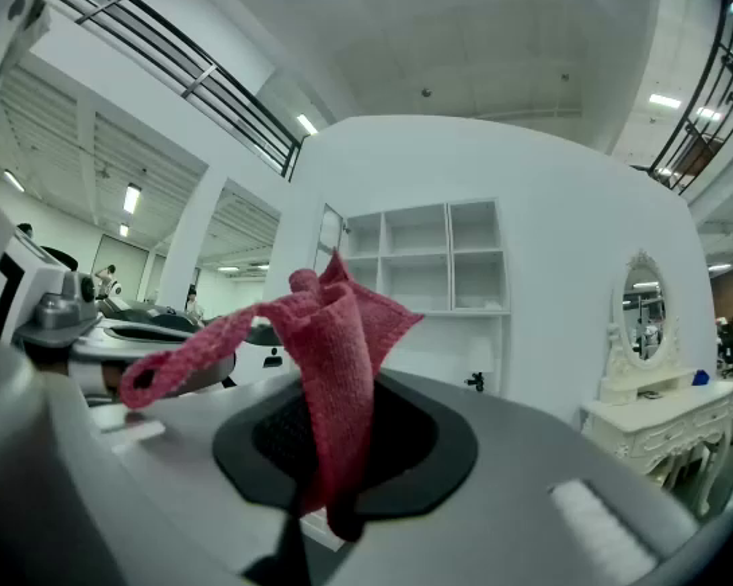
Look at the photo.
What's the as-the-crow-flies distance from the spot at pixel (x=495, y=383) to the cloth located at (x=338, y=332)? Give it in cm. About 128.1 cm
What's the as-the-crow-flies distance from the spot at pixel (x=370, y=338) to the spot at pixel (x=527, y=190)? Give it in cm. About 161.0 cm
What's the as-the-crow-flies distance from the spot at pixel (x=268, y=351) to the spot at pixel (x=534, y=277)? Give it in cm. About 168.1 cm
